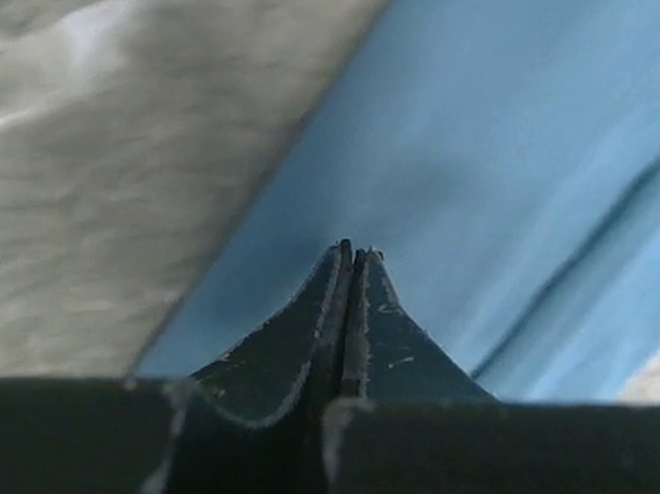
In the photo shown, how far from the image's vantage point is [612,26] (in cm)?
16.2

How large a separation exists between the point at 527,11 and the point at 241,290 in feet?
0.30

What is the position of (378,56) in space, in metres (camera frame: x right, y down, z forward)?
(0.010, -0.040, 0.144)

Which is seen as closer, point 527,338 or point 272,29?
point 272,29

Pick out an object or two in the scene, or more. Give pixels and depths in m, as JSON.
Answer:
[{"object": "teal cloth", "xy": [621, 15], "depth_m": 0.161}]

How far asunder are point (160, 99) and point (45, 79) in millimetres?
20

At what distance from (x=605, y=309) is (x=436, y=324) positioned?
0.228 feet

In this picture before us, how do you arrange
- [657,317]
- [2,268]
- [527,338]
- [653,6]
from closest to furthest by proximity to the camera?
[2,268]
[653,6]
[527,338]
[657,317]

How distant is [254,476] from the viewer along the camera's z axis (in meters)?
0.05

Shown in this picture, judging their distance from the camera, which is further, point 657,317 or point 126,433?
point 657,317

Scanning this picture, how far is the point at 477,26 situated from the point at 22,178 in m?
0.10

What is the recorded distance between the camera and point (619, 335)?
253 mm

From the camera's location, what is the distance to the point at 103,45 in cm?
12.1

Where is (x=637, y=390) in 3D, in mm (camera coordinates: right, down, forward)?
(137, 64, 310)

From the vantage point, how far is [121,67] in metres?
0.12

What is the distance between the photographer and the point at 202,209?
0.15 m

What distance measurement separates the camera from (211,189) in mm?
148

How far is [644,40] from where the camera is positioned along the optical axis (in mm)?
169
